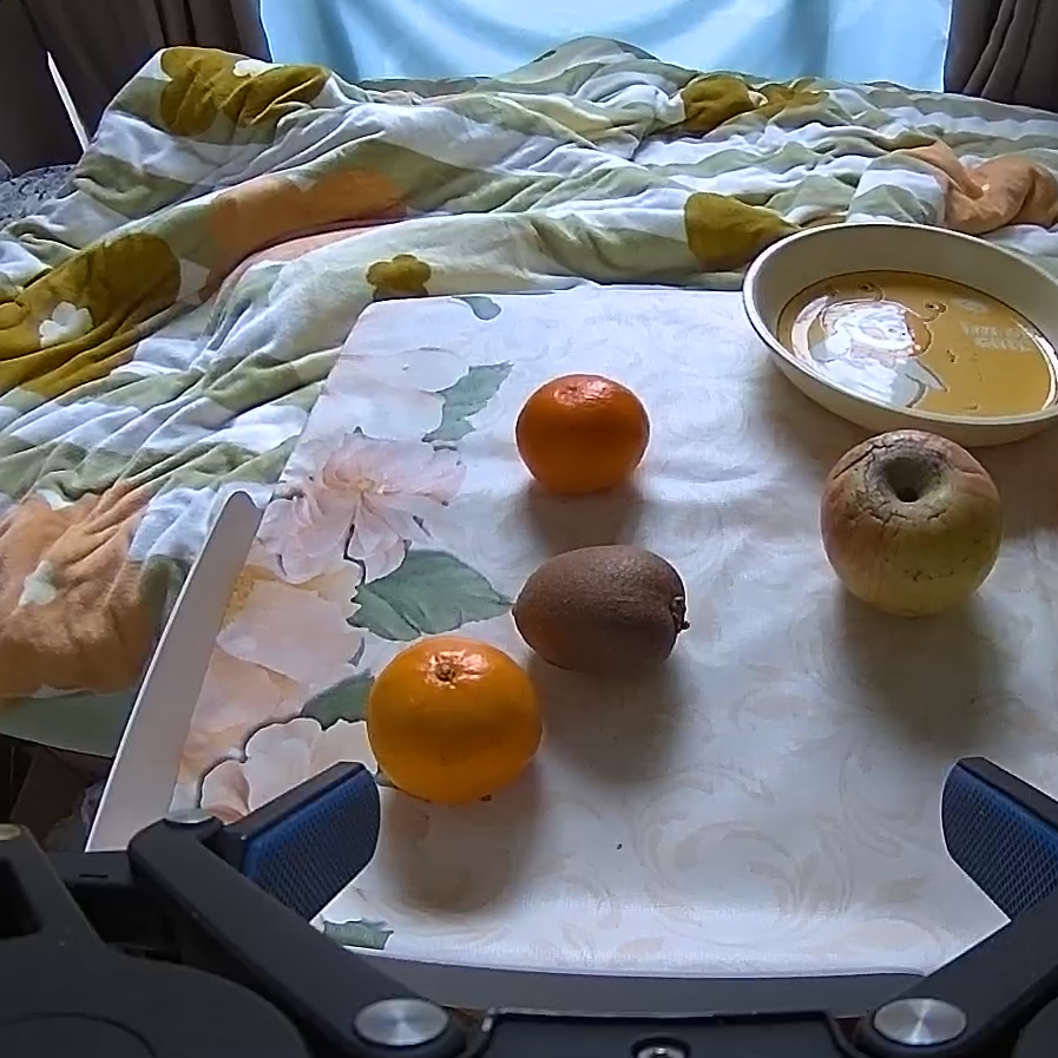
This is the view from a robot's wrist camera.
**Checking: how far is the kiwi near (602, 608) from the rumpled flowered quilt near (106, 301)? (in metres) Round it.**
Best guess: 0.89 metres.

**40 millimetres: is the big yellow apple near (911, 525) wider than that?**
Yes.

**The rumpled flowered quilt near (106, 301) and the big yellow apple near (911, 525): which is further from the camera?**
The rumpled flowered quilt.

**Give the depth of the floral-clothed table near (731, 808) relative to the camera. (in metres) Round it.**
Close to 0.29 metres.

